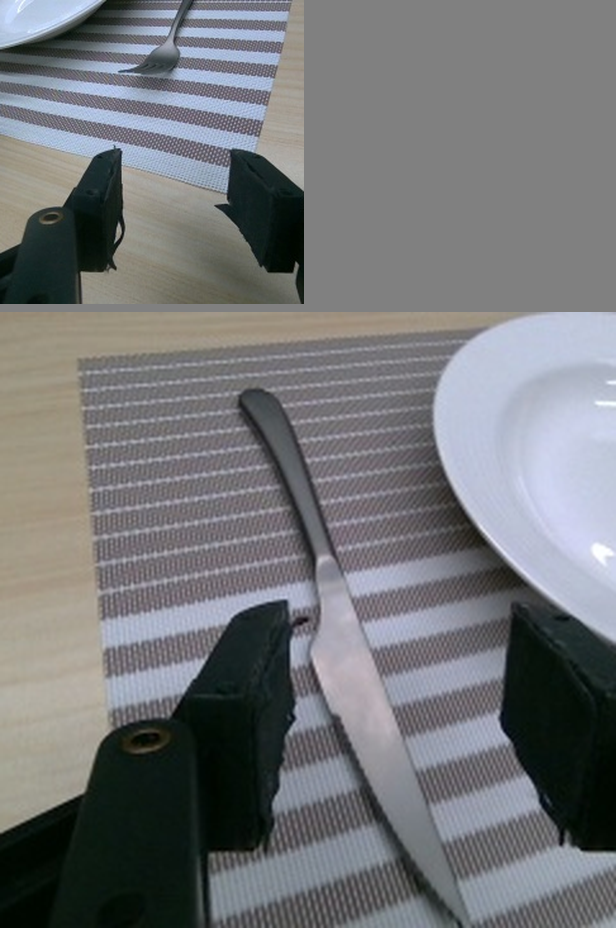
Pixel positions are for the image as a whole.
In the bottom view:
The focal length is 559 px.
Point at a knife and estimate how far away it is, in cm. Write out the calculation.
Location: (350, 649)
Endpoints: (317, 673), (369, 653)
Span in the image = sqrt((369 - 317)**2 + (673 - 653)**2) = 56 px
Actual span ~ 2.0 cm
Distance = focal length * actual span / span in the image = 559 * 2.0 / 56 = 20.0 cm
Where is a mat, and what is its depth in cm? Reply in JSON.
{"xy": [158, 506], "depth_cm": 22.2}
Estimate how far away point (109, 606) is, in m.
0.196
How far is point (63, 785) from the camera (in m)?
0.163
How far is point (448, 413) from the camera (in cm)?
22.0
